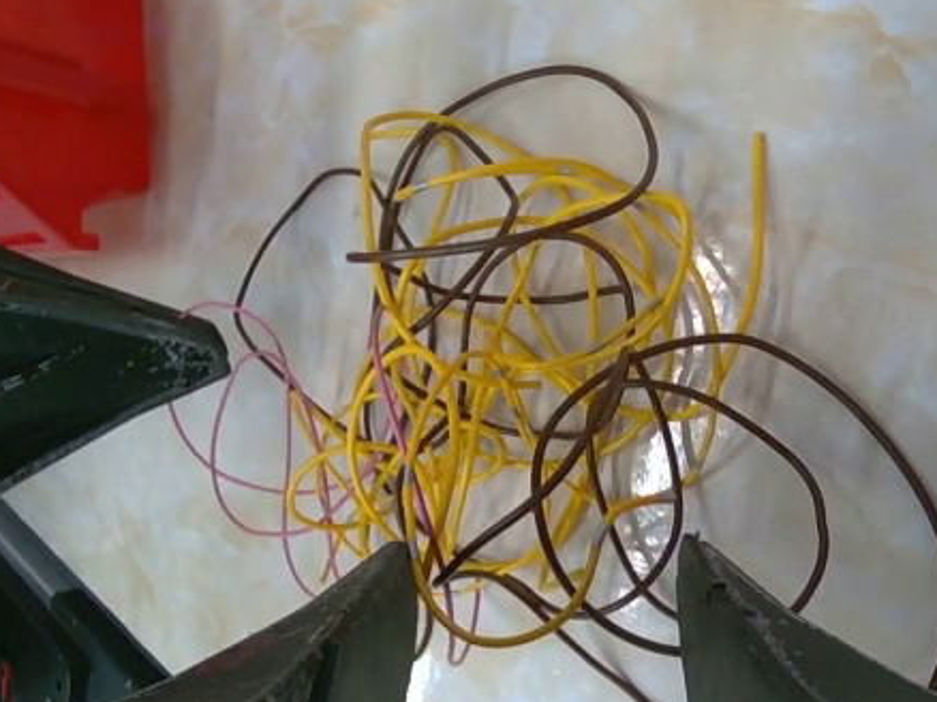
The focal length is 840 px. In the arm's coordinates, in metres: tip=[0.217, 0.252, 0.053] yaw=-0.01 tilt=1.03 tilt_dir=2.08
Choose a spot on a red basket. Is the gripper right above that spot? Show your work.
Red basket: pixel (16, 65)
Where the gripper would land: (673, 534)
Offset right in the picture ≈ -0.213 m
Offset up in the picture ≈ 0.137 m
Picture right, in the arm's axes = (cos(yaw), sin(yaw)) = (cos(-0.01), sin(-0.01)) = (1.000, -0.010)
Picture up, in the arm's axes = (-sin(yaw), cos(yaw)) = (0.010, 1.000)
Move = offset right * picture right + offset up * picture up = -0.213 * (1.000, -0.010) + 0.137 * (0.010, 1.000) = (-0.212, 0.139) m
New position = tip + move = (0.217, 0.252) + (-0.212, 0.139) = (0.005, 0.391) m
Distance to move = sqrt((-0.212)^2 + 0.139^2) = 0.254 m
Lined up (within 0.02 m)? 0.254 >= 0.02, so no
